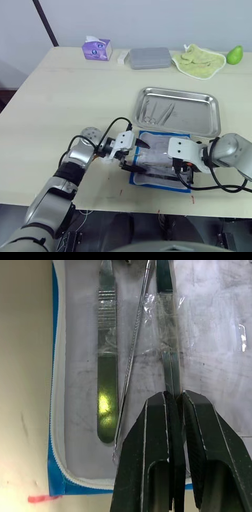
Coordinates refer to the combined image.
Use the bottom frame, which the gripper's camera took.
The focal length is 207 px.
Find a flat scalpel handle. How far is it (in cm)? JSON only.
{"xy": [105, 365], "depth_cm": 11.5}
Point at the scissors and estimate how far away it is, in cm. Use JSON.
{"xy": [167, 339], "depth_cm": 11.5}
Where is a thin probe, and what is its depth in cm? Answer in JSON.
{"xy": [133, 348], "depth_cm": 11.6}
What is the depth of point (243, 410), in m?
0.114
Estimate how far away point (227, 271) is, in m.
0.123
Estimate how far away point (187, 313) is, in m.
0.119
